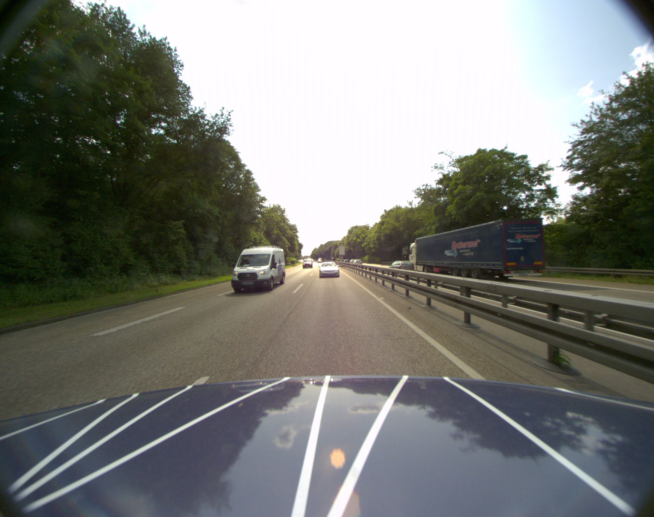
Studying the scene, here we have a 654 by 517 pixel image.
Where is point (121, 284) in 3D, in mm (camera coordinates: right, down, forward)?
(-11078, 1272, 12317)

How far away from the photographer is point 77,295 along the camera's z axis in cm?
1001

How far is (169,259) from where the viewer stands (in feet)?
59.8

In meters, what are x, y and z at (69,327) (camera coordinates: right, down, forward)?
(-7.56, 1.92, 6.71)

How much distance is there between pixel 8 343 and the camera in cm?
539

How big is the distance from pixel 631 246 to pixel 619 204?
11.2ft

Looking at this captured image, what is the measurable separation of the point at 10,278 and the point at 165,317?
7286mm

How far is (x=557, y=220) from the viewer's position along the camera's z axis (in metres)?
12.5

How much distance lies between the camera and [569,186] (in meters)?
18.1

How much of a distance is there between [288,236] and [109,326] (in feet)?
205

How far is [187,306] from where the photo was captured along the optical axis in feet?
30.3

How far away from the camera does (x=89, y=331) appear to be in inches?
244

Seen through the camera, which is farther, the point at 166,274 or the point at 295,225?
the point at 295,225

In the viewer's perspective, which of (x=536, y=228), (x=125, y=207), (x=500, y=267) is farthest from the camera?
(x=125, y=207)

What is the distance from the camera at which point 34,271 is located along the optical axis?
9712mm

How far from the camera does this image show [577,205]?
53.8 ft

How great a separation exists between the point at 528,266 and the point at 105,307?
2001 centimetres

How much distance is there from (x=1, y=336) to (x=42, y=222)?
785cm

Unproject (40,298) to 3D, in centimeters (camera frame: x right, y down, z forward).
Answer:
(-1114, 144, 889)

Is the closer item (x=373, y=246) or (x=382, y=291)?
(x=382, y=291)

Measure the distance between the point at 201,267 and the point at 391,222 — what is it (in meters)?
39.1

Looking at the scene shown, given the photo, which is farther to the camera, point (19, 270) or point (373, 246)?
point (373, 246)

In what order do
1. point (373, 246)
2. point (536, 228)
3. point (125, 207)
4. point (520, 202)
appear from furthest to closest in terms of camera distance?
point (373, 246) → point (520, 202) → point (125, 207) → point (536, 228)
